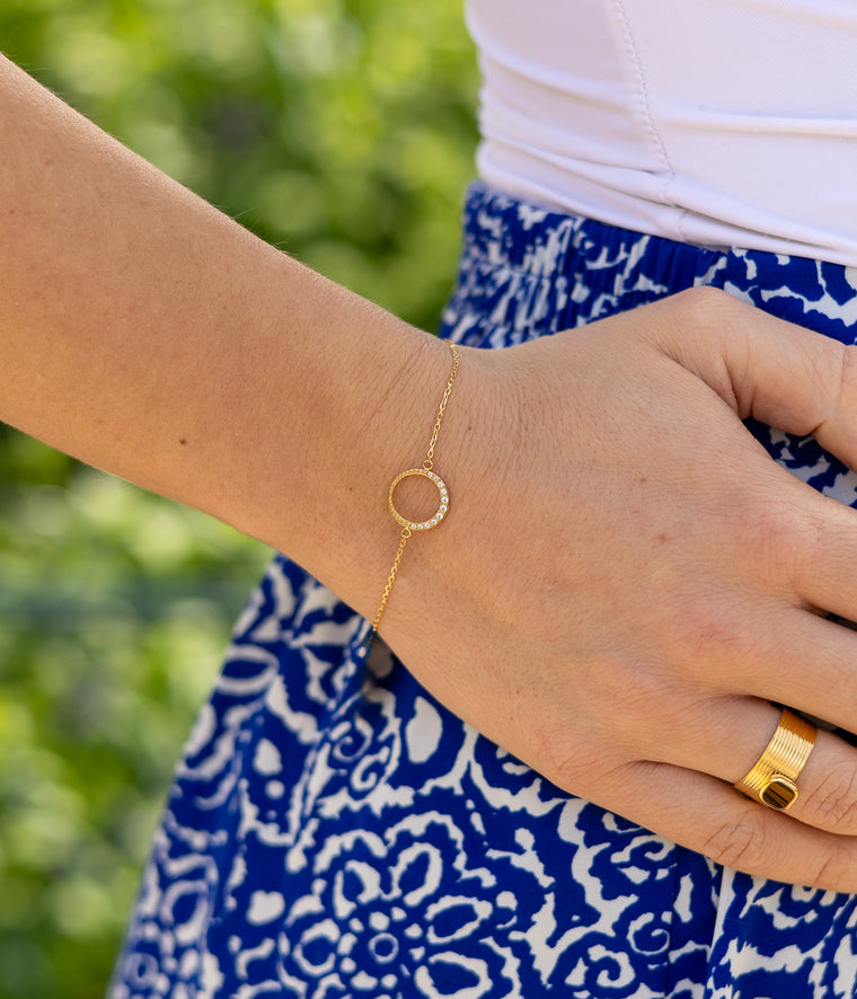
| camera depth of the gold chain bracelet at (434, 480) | 312 mm |
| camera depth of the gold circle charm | 313 mm |
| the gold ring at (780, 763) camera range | 309 mm |
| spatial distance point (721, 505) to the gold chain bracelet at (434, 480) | 53 mm |
